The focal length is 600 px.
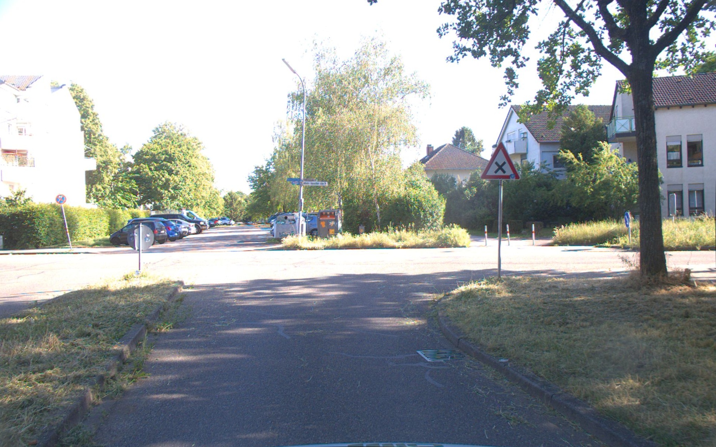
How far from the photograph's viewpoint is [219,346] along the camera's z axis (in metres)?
7.42

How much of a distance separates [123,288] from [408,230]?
78.5 ft

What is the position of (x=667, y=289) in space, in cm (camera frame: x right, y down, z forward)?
(473, 103, 937)

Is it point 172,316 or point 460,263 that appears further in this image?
point 460,263

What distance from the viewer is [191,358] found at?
22.5ft

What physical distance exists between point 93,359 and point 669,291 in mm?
8048

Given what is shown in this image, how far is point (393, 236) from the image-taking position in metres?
31.2

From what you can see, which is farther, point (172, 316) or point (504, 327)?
point (172, 316)

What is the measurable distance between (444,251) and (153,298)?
47.7 ft

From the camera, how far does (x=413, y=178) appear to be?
37.7 meters

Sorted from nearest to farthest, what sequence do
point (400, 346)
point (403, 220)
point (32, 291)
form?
point (400, 346), point (32, 291), point (403, 220)

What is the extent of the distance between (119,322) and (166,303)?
2.08 metres

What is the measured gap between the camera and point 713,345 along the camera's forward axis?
20.0ft

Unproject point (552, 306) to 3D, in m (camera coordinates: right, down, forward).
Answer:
(2.76, 1.20, 8.81)

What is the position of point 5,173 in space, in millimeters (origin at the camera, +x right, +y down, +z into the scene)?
(-31901, -3922, 53574)

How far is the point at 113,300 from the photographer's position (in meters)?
11.0

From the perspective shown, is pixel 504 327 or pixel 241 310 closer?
pixel 504 327

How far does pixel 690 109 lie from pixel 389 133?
59.1 feet

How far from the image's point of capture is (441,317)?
928 centimetres

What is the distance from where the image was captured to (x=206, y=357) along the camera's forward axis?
6913 millimetres

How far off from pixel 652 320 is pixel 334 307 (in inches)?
203

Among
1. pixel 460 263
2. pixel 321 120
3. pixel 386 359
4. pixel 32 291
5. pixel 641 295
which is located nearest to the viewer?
pixel 386 359

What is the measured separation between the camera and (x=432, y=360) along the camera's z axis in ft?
22.1
